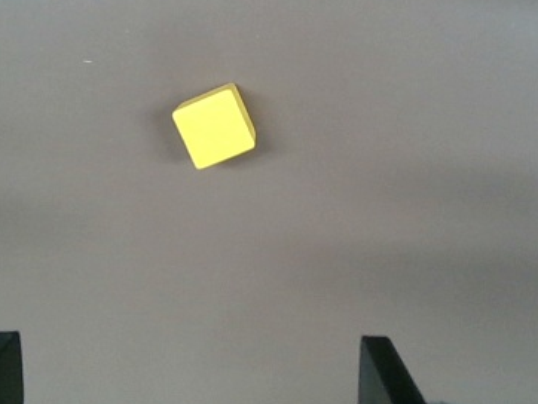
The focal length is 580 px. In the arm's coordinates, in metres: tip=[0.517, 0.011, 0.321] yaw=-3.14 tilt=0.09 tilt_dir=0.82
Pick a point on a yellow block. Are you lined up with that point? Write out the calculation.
Yellow block: at (216, 126)
Where the gripper would land: (238, 151)
Offset right in the image ≈ -0.016 m
Offset up in the image ≈ 0.019 m
Image right, in the arm's axes = (cos(yaw), sin(yaw)) = (cos(-3.14), sin(-3.14)) = (-1.000, -0.002)
Image up, in the arm's axes = (-sin(yaw), cos(yaw)) = (0.002, -1.000)
Move = offset right × image right + offset up × image up = -0.016 × (-1.000, -0.002) + 0.019 × (0.002, -1.000) = (0.016, -0.019) m
New position = tip + move = (0.517, 0.011) + (0.016, -0.019) = (0.533, -0.008) m
Length of the move = √(0.016² + (-0.019)²) = 0.025 m
Lined up (within 0.02 m)? 0.025 ≥ 0.02, so no
